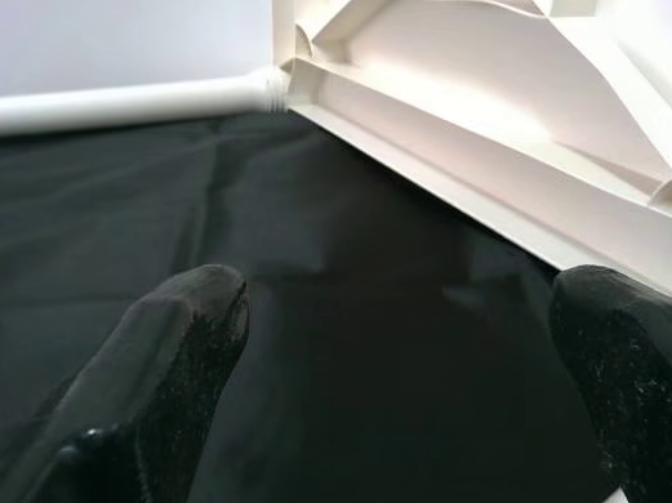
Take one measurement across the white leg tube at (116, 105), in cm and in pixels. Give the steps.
Actual span ≈ 3.4 cm
Edge pixels: (115, 88), (119, 125)
Apparent span = √((119 − 115)² + (125 − 88)²) = 37 px
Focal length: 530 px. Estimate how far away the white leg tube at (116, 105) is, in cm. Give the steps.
Depth = focal length × actual span / apparent span = 530 × 3.4 / 37 = 48.7 cm
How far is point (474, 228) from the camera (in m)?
0.36
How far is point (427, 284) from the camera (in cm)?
29.9
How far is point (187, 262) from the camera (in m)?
0.30
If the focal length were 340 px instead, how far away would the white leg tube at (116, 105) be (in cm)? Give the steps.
Depth = focal length × actual span / apparent span = 340 × 3.4 / 37 = 31.2 cm
